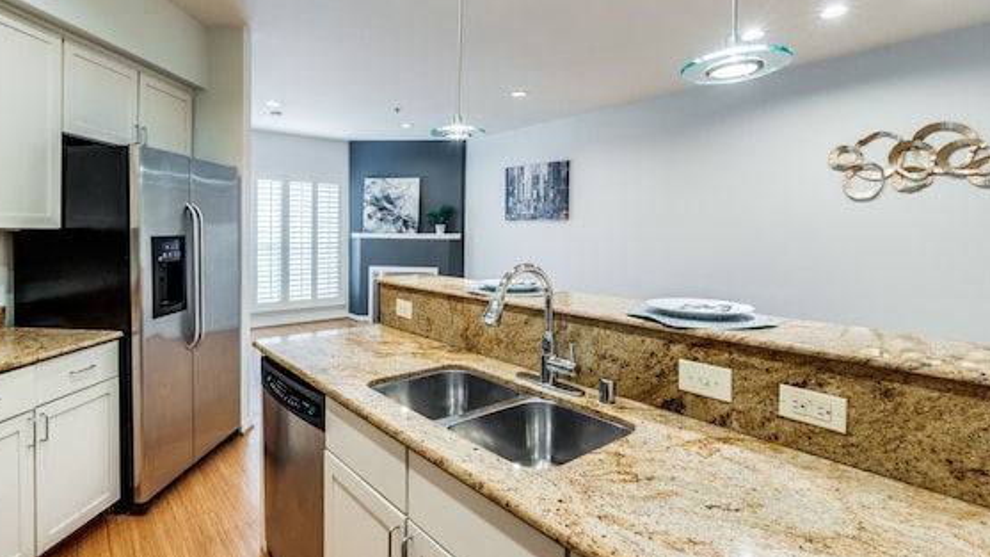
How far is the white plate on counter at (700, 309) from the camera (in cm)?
135.8
